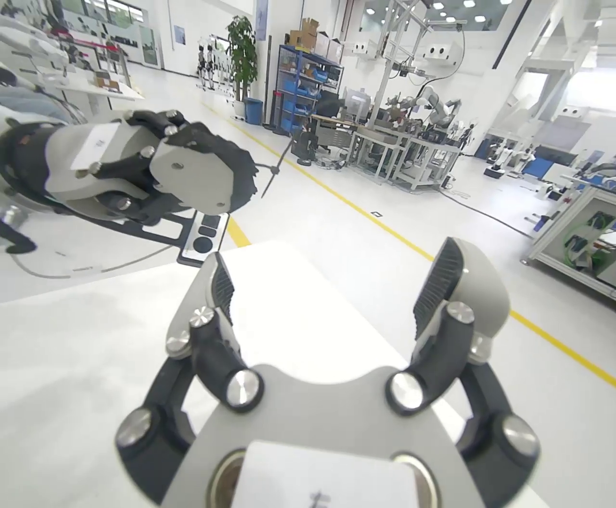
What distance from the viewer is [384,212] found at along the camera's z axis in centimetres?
275.7

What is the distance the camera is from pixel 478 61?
4841mm

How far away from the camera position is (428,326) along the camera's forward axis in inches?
2.98

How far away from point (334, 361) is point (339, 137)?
13.885ft

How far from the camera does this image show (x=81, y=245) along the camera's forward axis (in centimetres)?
124.1

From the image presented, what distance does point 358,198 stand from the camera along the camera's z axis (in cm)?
292.6

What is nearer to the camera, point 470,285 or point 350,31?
point 470,285

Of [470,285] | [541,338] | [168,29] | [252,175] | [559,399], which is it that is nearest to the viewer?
[470,285]

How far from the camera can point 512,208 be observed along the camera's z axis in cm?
421.6

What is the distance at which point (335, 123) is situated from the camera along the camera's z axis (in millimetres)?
3904

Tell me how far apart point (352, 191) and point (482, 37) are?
16.602ft

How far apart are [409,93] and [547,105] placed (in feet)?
11.146

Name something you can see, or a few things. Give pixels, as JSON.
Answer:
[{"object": "thin black zip tie", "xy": [275, 170]}]

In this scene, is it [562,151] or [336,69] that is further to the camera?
[562,151]

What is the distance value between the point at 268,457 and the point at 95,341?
0.439 m

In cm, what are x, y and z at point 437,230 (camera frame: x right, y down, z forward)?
(138.3, -8.6, 267.2)

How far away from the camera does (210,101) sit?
5.095m

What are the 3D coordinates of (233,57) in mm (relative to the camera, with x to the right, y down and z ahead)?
(-1861, -3600, 4304)
